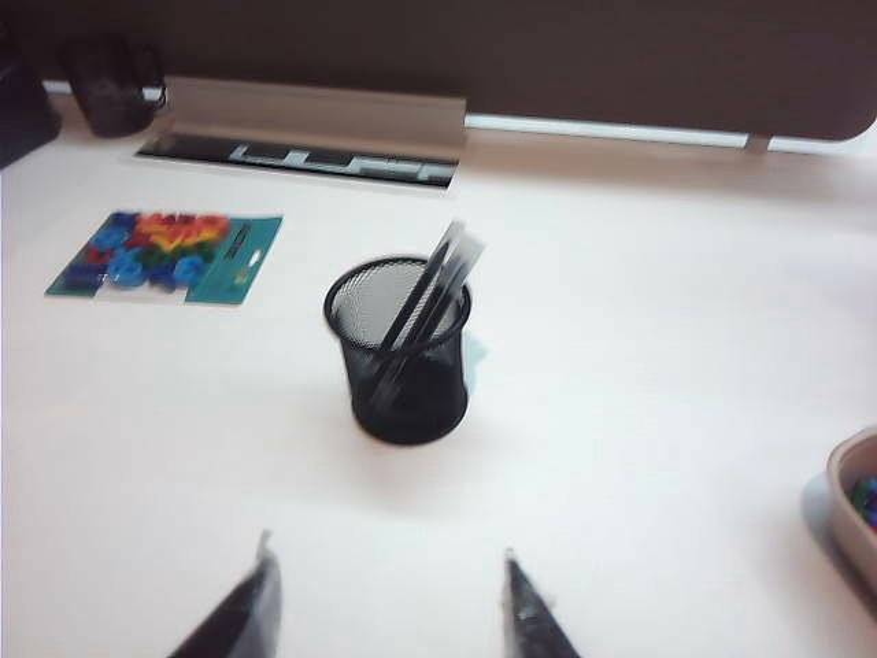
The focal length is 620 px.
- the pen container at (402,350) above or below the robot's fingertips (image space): Above.
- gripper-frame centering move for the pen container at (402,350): 2.1 cm to the left / 11.2 cm down.
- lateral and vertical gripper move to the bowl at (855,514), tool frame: 21.9 cm to the right / 17.2 cm down.
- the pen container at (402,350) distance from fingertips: 25.6 cm.
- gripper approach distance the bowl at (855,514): 16.9 cm.
